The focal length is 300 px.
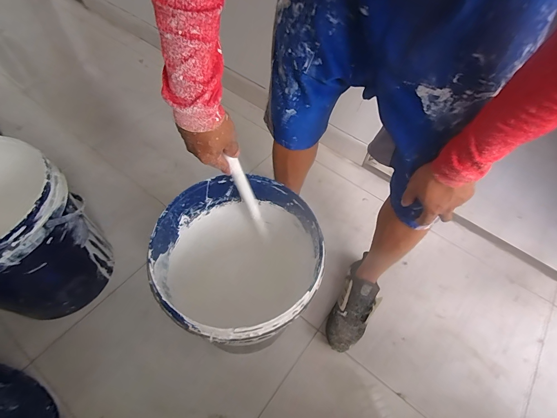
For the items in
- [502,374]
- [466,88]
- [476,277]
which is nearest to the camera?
[466,88]

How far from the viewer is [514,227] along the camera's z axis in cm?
99.0

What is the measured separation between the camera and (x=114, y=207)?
3.144 ft

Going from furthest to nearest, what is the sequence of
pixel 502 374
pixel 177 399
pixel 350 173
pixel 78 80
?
pixel 78 80
pixel 350 173
pixel 502 374
pixel 177 399

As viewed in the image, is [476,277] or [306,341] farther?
[476,277]

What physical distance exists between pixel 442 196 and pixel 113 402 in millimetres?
831

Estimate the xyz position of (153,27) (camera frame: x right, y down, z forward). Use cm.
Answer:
(-74.1, -107.7, 176.3)

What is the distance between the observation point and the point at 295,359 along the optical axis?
0.76 m

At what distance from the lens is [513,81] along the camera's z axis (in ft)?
1.14

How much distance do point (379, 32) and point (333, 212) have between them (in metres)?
0.66

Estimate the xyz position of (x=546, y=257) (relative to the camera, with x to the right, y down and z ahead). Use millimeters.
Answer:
(839, 152, 933)

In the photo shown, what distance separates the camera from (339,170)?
1.12 m

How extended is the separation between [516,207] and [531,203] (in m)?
0.06

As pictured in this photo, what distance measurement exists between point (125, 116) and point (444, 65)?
120.8 cm

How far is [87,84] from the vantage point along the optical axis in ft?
5.11

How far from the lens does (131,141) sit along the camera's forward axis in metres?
1.14

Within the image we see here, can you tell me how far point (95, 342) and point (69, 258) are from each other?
24.8cm

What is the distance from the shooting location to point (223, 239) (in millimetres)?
871

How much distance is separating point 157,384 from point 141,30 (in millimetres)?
1847

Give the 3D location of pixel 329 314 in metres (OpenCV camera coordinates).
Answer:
(0.139, 0.286, 0.806)

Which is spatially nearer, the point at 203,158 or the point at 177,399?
the point at 203,158

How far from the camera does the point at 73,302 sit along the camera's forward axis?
74.4 cm

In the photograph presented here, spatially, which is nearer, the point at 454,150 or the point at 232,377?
the point at 454,150
